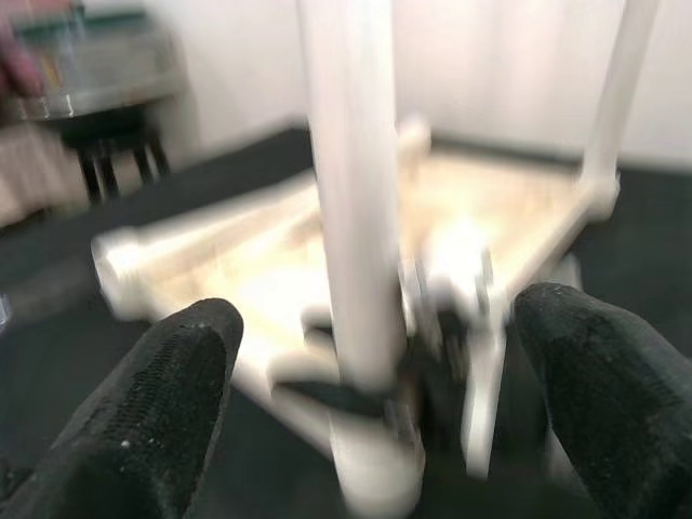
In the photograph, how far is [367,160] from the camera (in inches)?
6.63

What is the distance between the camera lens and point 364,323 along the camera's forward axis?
192 millimetres

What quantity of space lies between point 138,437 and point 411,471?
0.713 ft

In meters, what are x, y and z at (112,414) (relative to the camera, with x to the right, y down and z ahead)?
(-0.033, 0.021, 0.061)

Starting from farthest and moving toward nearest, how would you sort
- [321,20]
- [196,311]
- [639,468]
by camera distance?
[321,20]
[196,311]
[639,468]

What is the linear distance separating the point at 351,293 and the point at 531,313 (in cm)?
10.4

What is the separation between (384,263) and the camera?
0.607 feet

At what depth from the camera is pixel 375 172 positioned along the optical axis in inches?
6.74

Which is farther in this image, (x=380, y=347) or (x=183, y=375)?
(x=380, y=347)

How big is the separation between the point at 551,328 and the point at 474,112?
0.836 meters

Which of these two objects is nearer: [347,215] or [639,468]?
[639,468]

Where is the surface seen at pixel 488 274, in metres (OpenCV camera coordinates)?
(0.063, 0.006, 0.197)

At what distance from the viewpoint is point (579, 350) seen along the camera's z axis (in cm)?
7.5

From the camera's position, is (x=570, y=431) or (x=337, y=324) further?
(x=337, y=324)

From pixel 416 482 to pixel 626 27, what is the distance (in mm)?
505

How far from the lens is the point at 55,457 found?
0.185 feet

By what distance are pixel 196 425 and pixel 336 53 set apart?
130 millimetres

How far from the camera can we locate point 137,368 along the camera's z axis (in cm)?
6.9

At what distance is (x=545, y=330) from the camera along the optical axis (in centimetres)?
8.4

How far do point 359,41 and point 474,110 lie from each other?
2.473ft

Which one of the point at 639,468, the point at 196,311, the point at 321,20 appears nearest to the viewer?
the point at 639,468

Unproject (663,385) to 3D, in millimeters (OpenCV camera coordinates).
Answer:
(44, 18, 61)

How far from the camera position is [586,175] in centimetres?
55.9
